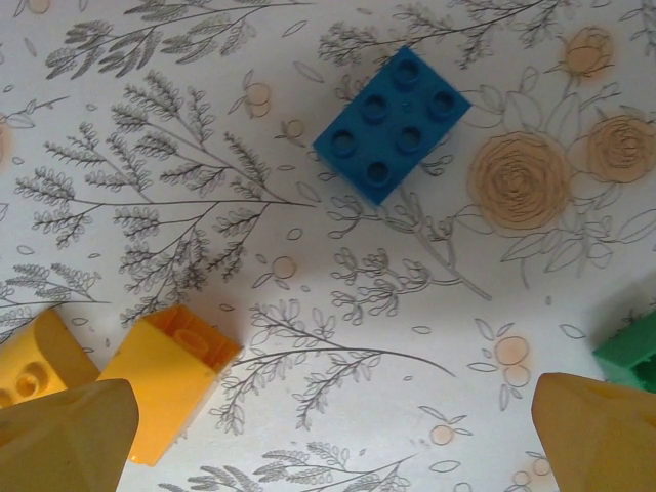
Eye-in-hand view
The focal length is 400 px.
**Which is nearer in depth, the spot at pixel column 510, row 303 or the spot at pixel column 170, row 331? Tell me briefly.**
Closer: the spot at pixel column 170, row 331

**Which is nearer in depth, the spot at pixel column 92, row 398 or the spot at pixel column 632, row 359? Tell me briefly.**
Closer: the spot at pixel column 92, row 398

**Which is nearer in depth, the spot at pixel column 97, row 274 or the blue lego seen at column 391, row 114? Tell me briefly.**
Closer: the blue lego seen at column 391, row 114

